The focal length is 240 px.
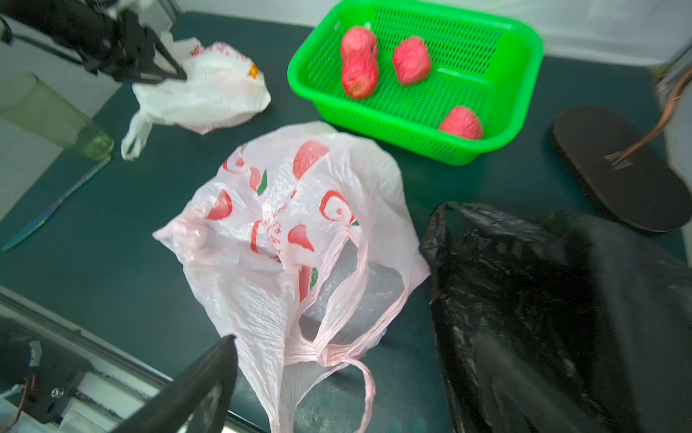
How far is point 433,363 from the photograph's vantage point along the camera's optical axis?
31.2cm

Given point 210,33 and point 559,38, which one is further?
point 210,33

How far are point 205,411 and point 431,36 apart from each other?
58.0cm

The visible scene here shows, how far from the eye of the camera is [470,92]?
18.51 inches

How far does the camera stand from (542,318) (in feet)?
0.994

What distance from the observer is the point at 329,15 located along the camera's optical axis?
45.4 centimetres

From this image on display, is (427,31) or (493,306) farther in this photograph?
(427,31)

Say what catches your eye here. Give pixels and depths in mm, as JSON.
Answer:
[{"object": "pink plastic bag", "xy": [280, 224], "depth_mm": 291}, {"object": "crumpled black bag", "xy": [524, 300], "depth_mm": 314}, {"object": "white bag", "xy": [209, 94], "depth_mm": 434}, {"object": "green basket", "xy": [524, 56], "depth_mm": 392}]

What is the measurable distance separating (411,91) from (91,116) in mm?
747

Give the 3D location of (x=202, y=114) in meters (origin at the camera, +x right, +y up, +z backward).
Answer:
(-0.272, 0.170, -0.447)

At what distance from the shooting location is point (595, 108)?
0.416 m

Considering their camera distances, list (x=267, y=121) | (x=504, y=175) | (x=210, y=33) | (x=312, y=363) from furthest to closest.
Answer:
(x=210, y=33) → (x=267, y=121) → (x=504, y=175) → (x=312, y=363)

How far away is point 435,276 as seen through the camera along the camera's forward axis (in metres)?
0.310

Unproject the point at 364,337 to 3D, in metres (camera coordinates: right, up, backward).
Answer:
(0.018, -0.139, -0.291)

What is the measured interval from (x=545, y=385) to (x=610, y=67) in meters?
0.671

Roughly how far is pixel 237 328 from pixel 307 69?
392 mm

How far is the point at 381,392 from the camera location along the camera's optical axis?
1.004 ft

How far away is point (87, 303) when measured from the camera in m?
0.392
